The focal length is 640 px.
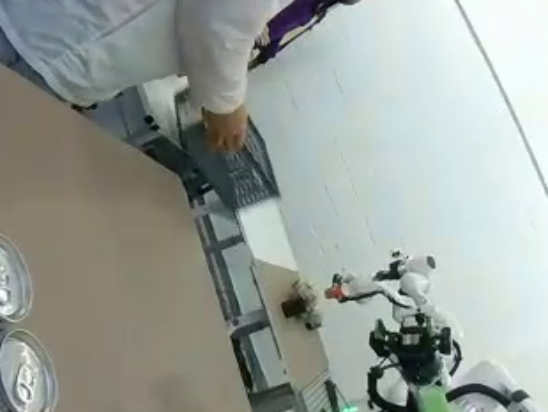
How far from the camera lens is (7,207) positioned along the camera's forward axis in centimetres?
65.0

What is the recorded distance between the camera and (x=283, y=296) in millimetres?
2885

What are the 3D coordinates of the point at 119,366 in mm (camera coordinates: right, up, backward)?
(-192, -202, -773)

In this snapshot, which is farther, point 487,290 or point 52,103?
point 487,290

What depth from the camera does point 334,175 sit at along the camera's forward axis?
4571 millimetres

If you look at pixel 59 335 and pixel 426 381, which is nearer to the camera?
pixel 59 335

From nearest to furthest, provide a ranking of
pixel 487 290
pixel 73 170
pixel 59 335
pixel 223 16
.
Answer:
1. pixel 59 335
2. pixel 73 170
3. pixel 223 16
4. pixel 487 290

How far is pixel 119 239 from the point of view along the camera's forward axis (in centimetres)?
91.5

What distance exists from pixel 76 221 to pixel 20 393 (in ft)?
1.65

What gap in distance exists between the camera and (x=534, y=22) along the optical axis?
4.33 m

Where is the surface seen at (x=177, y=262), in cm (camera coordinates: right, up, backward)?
(-17.2, -10.2, -114.6)

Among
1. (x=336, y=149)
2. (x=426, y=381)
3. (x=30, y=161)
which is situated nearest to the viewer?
(x=30, y=161)

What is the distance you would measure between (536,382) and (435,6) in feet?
9.13

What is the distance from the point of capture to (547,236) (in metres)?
4.10

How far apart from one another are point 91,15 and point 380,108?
3746 mm

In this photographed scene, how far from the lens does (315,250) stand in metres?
4.50

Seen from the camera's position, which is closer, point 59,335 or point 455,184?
point 59,335

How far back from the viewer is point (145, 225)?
1.05 m

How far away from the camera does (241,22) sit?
3.317 ft

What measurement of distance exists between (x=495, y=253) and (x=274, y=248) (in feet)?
6.24

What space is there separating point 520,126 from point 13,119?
4129 millimetres

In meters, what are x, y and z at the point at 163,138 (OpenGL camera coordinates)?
(-0.250, 0.154, -1.449)

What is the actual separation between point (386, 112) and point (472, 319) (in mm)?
1572
